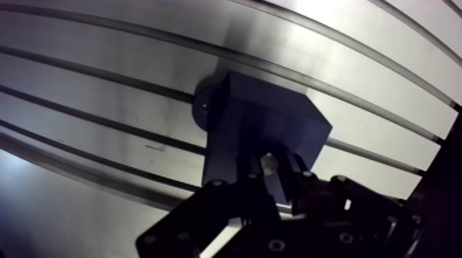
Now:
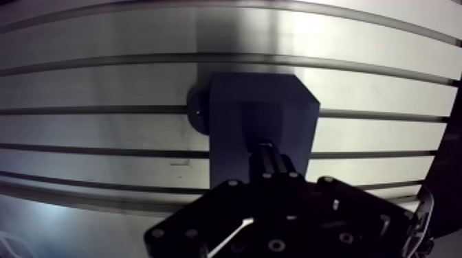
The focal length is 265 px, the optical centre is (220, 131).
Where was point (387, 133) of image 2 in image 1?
[364, 171]
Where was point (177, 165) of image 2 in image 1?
[151, 148]
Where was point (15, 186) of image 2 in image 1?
out of view
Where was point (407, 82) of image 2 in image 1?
[396, 128]
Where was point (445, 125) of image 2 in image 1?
[420, 178]
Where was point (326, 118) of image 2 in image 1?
hidden
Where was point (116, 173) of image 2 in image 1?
[88, 141]
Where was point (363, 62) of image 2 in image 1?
[361, 97]
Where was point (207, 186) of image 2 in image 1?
[176, 178]
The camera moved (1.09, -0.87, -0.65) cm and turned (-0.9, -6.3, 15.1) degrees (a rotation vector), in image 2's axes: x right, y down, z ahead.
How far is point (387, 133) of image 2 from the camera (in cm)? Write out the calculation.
In image 1: (364, 171)
Lens distortion: too large to triangulate
Depth ≈ 25.7 cm
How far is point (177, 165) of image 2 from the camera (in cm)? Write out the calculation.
In image 1: (151, 148)
Lens distortion: small
Without the rotation = (151, 148) rotated by (0.9, 6.3, -15.1) degrees = (187, 157)
Shift in x = 187 − 177 = 10 px
Pixels from centre = 187 − 220 = -33 px
Depth = (focal length × move right − pixels from centre × move ahead) / shift = (265 × 1.09 − (-33) × (-0.65)) / 10 = (288.85 − 21.45) / 10 = 267.4 / 10 = 26.7 cm
